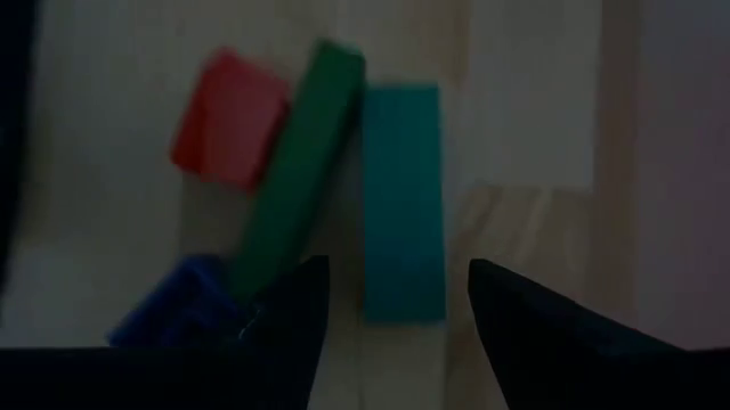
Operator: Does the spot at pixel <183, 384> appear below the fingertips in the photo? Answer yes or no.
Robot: yes
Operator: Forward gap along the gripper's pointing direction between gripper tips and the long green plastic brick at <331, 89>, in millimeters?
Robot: 9
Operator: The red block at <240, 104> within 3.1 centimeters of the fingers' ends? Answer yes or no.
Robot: no
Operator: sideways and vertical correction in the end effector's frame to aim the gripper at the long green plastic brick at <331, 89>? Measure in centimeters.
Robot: left by 2.1 and up by 5.1
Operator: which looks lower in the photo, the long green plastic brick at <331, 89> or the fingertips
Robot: the fingertips
